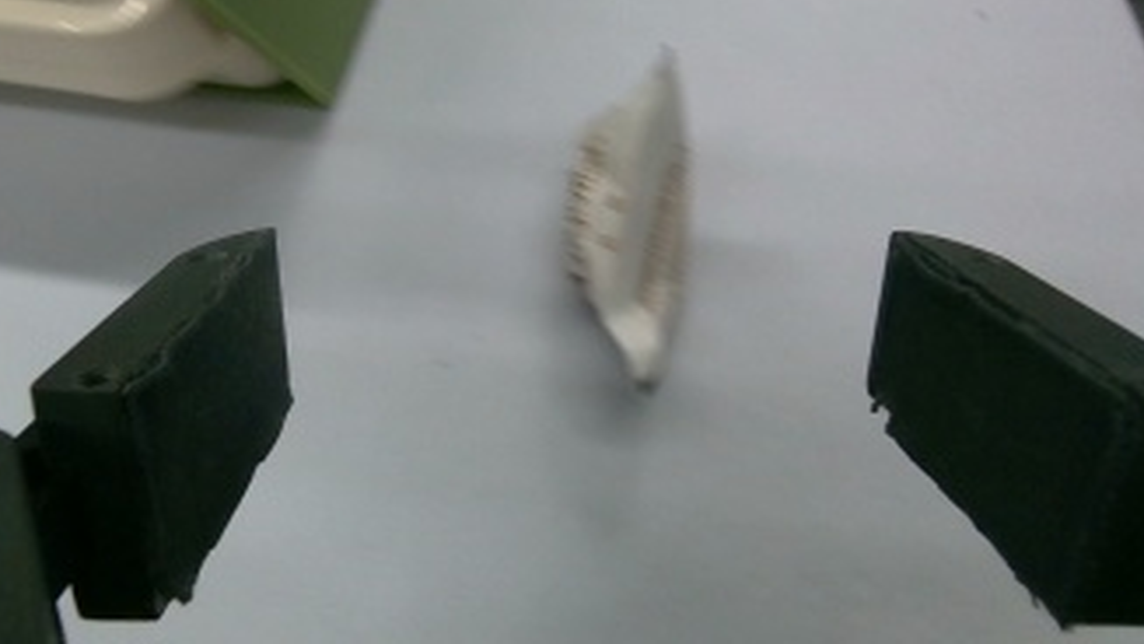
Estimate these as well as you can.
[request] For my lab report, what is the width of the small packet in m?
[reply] 0.025 m.
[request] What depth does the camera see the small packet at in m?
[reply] 0.145 m.
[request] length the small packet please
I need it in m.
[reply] 0.054 m.
